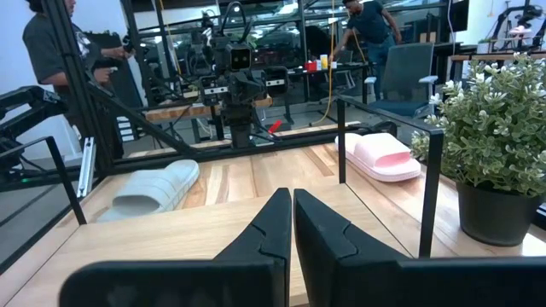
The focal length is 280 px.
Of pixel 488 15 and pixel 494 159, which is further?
pixel 488 15

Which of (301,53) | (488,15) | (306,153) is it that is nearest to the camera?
(306,153)

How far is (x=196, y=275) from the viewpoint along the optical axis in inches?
1.33

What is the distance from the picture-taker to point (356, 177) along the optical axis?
559mm

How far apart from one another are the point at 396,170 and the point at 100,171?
0.71 m

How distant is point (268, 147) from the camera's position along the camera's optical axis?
767mm

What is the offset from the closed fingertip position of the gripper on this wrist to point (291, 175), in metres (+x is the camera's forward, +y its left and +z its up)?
(0.499, -0.034, -0.032)

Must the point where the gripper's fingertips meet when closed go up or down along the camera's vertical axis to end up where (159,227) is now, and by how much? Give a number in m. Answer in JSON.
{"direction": "down", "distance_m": 0.084}

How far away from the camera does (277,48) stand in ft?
14.35

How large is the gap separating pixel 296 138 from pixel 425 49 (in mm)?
2615

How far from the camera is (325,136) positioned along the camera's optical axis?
79.5 centimetres

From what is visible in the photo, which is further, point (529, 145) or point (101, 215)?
point (101, 215)

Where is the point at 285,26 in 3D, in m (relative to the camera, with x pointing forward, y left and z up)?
(4.284, -0.224, 1.953)

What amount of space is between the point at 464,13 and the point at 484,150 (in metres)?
4.05

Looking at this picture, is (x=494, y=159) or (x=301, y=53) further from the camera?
(x=301, y=53)

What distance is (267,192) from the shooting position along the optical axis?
54.5cm

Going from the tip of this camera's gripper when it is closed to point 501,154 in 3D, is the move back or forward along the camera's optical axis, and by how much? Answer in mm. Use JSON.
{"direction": "forward", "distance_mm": 154}

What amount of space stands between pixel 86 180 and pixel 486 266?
2.512 feet

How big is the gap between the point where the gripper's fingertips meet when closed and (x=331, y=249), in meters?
0.04

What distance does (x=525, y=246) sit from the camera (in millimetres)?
332

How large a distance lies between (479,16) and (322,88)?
218.6 cm

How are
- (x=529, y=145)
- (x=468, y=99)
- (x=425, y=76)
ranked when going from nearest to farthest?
(x=529, y=145)
(x=468, y=99)
(x=425, y=76)

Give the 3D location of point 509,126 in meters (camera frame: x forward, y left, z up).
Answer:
(0.260, -0.227, 0.024)

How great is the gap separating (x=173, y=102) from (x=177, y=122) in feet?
0.61

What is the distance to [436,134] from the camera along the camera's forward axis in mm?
213

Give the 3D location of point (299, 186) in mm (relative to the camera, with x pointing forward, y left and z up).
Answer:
(554, -58, -68)

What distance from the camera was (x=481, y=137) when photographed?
270mm
